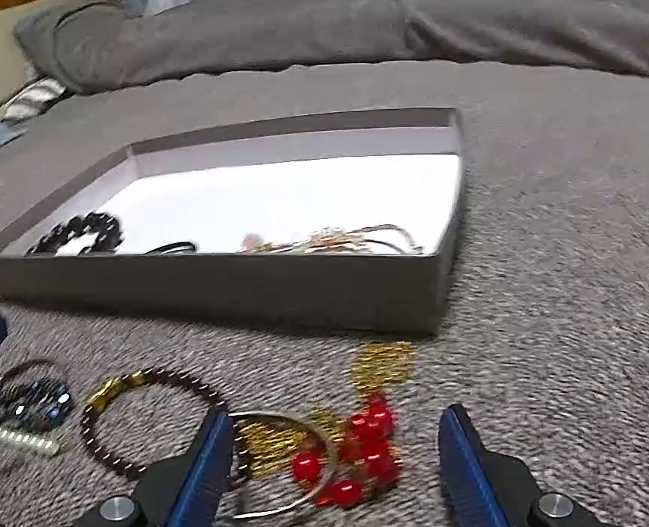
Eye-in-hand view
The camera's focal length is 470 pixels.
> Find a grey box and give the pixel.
(217, 293)
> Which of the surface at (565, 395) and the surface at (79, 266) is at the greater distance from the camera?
the surface at (79, 266)
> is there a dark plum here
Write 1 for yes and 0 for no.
0
